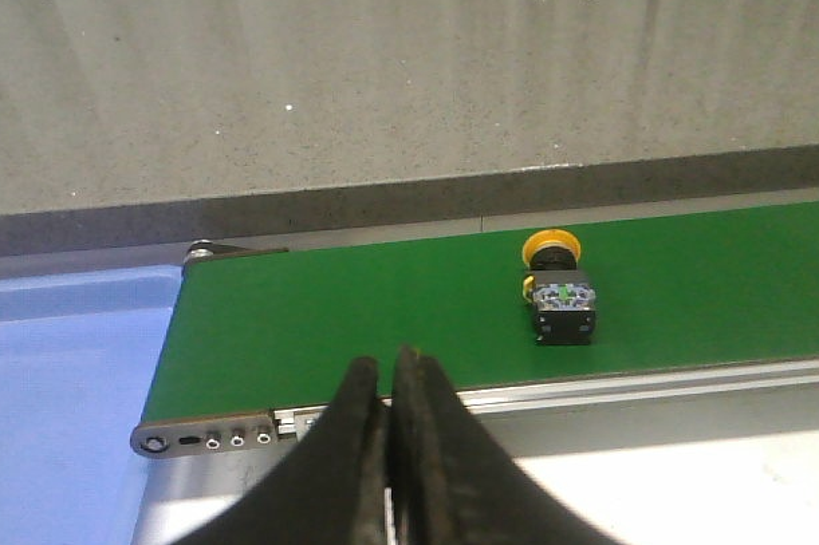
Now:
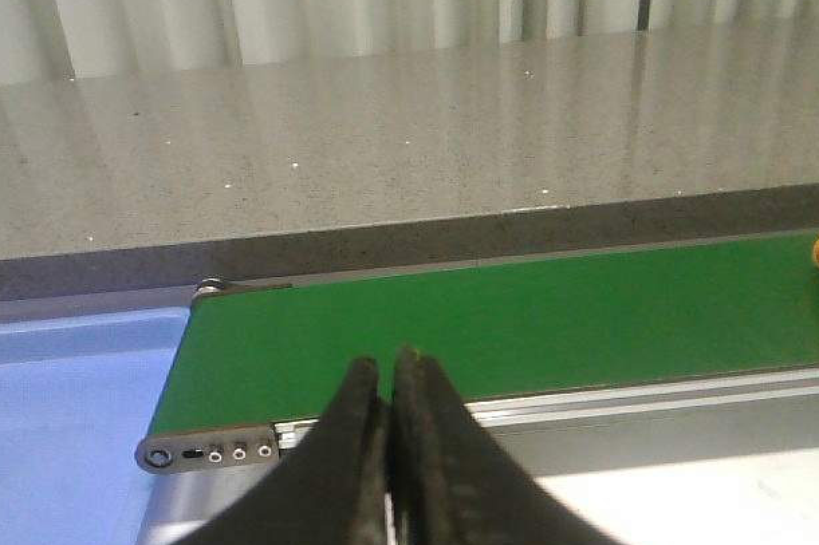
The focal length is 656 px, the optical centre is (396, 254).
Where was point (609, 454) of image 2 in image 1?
[612, 432]
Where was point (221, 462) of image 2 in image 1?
[219, 448]
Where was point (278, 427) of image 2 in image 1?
[277, 414]
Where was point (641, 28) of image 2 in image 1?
out of view
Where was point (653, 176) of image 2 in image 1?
[671, 129]
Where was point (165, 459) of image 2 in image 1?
[161, 445]
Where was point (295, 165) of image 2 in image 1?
[289, 107]
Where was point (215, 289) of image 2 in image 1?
[207, 253]
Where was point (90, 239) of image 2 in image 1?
[73, 194]
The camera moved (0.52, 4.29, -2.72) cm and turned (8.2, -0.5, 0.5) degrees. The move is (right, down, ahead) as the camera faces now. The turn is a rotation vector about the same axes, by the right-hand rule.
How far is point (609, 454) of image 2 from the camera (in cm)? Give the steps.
In image 1: (612, 432)
Lens distortion: small
Corrected for the turn = (612, 432) rotated by (-8.2, 0.5, -0.5) degrees = (632, 536)
Disparity in y = 536 - 454 = 82 px
Pixels from centre = 536 - 254 = 282 px
Depth = (focal length · move down - pixels from centre · move ahead) / disparity = (656 · 4.29 - 282 · (-2.72)) / 82 = (2814.24 - (-767.04)) / 82 = 3581.28 / 82 = 43.7 cm
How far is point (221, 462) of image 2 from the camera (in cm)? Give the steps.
In image 1: (219, 448)
Lens distortion: small
Corrected for the turn = (219, 448) rotated by (-8.2, 0.5, -0.5) degrees = (218, 556)
Disparity in y = 556 - 462 = 94 px
Pixels from centre = 556 - 254 = 302 px
Depth = (focal length · move down - pixels from centre · move ahead) / disparity = (656 · 4.29 - 302 · (-2.72)) / 94 = (2814.24 - (-821.44)) / 94 = 3635.68 / 94 = 38.7 cm
